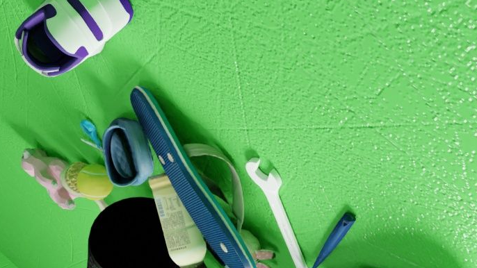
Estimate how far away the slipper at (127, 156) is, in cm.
91.2
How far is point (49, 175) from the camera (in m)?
1.284
